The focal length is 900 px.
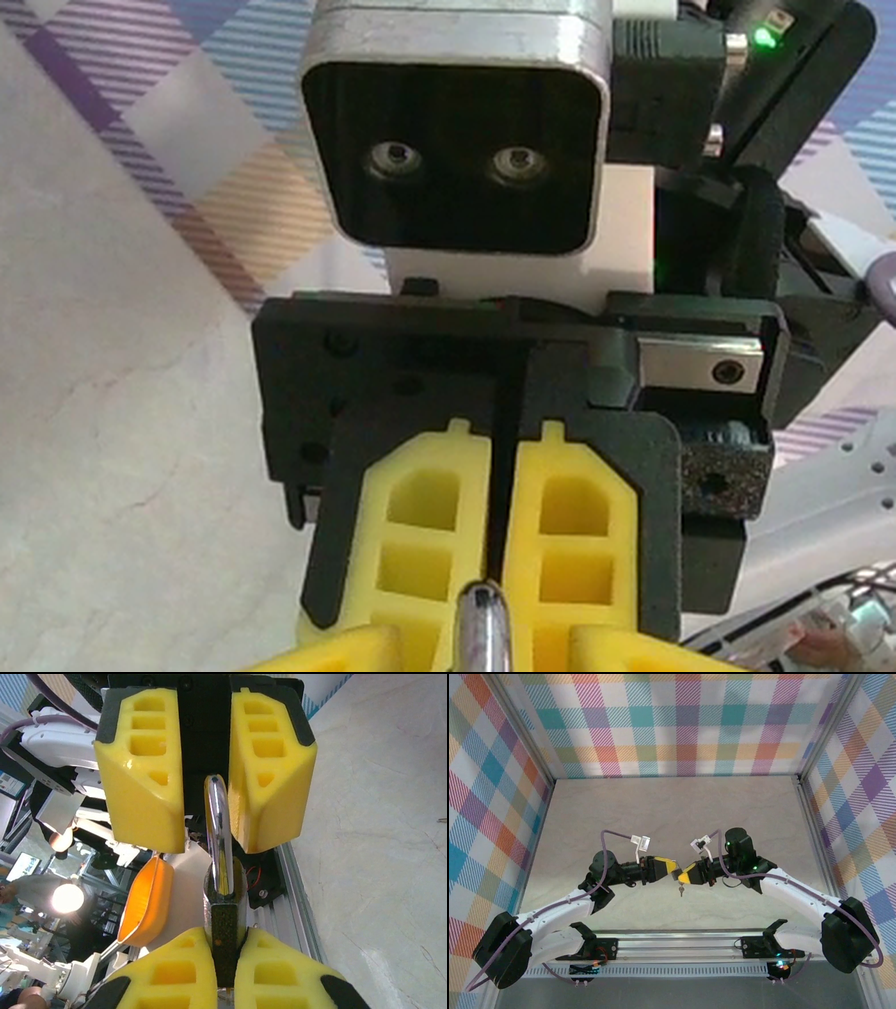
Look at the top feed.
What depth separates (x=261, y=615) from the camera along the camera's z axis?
0.477 metres

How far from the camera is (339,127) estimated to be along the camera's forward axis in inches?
5.14

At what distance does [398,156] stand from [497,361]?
0.146 ft

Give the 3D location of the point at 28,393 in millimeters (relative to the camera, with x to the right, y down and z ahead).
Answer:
(-199, 28, 432)

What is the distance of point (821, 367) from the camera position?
27.9 centimetres

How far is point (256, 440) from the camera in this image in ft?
1.895

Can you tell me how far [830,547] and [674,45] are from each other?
1.154ft

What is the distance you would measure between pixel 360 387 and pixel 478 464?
0.035 metres

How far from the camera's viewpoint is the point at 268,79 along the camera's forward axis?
70.3 cm

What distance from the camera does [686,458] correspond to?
17.4cm

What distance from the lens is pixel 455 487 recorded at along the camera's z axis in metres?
0.143

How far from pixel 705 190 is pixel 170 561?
1.084 feet

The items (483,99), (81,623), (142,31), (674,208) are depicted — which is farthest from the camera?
(142,31)

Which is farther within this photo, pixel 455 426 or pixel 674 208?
pixel 674 208

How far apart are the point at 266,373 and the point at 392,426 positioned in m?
0.032

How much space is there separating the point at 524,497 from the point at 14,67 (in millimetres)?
592

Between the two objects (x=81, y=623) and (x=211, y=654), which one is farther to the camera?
(x=211, y=654)

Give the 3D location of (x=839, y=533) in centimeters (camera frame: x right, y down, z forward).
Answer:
(18.2, 9.2, 41.0)

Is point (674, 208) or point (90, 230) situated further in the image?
point (90, 230)

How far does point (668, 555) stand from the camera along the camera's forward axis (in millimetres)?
132

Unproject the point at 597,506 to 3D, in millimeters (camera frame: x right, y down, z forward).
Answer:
(23, 26, 139)

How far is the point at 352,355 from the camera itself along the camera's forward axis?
0.165 m

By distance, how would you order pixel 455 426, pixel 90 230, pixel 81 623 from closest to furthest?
1. pixel 455 426
2. pixel 81 623
3. pixel 90 230
